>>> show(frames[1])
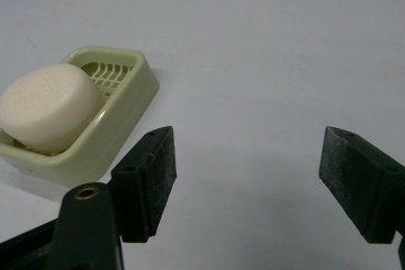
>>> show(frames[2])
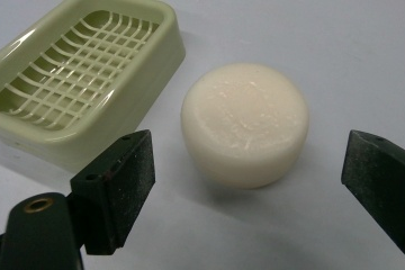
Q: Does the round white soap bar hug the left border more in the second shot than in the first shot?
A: no
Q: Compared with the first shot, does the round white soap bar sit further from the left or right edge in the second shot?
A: left
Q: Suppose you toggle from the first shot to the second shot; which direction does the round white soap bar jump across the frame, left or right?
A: right
